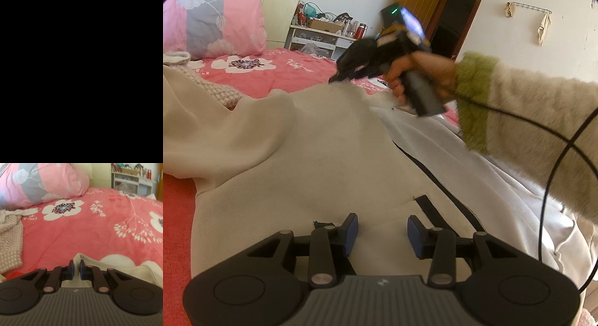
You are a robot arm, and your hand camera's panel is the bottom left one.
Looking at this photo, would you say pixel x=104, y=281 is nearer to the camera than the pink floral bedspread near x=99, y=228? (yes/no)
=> Yes.
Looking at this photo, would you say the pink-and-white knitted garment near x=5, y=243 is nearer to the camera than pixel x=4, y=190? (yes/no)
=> Yes.
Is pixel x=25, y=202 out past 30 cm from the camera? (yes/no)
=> Yes.
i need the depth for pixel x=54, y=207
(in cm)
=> 47.2 cm.
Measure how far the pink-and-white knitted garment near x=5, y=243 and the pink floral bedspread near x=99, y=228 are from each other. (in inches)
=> 12.5 in.
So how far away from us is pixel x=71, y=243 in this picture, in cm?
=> 25.5 cm.
